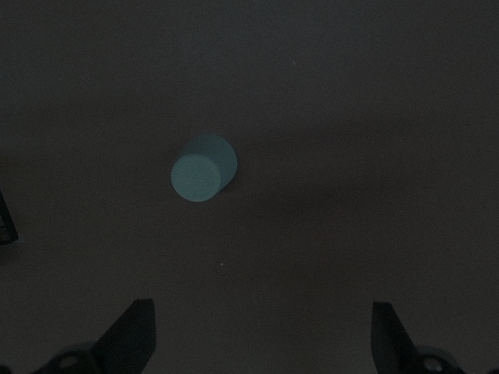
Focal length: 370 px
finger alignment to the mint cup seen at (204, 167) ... left: 0.083m, then up: 0.040m
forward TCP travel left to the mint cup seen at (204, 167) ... 0.252m
